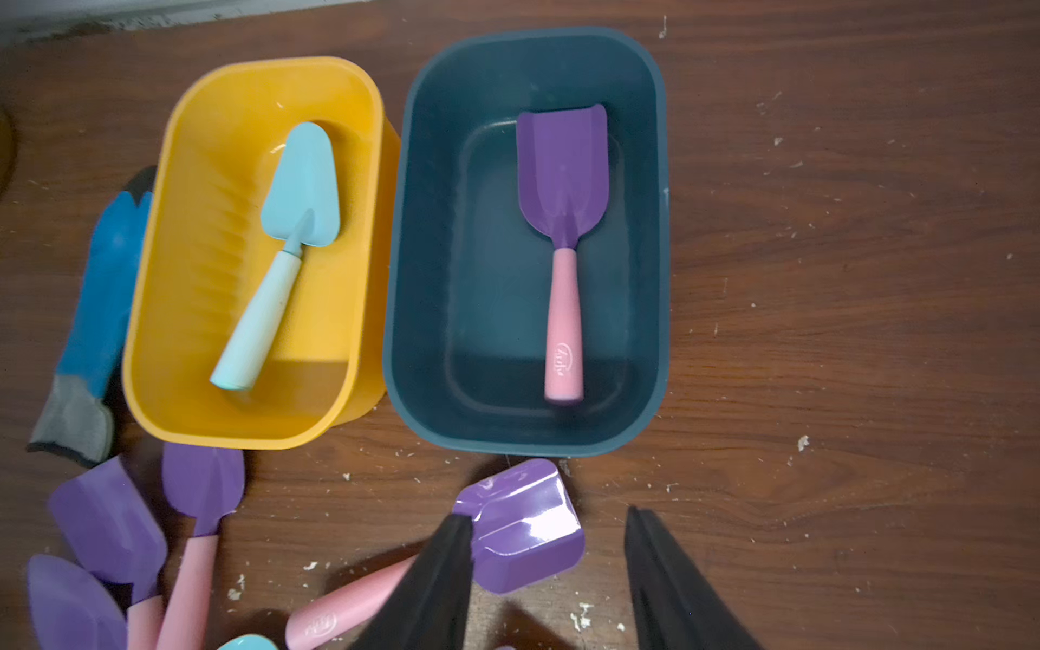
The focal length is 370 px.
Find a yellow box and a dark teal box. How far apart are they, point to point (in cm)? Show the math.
Yellow box: pixel (181, 316), depth ≈ 26.1 cm
Dark teal box: pixel (428, 292), depth ≈ 26.5 cm
Gap in the image plane ≈ 17.8 cm
Depth gap = 26.5 − 26.1 = 0.4 cm
Distance = √(gap in the image plane² + depth gap²) = √(17.8² + 0.4²) = 17.8 cm
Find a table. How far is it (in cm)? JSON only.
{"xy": [844, 337], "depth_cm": 25.3}
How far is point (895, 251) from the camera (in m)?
0.258
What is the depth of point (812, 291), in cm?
26.0
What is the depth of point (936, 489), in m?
0.233
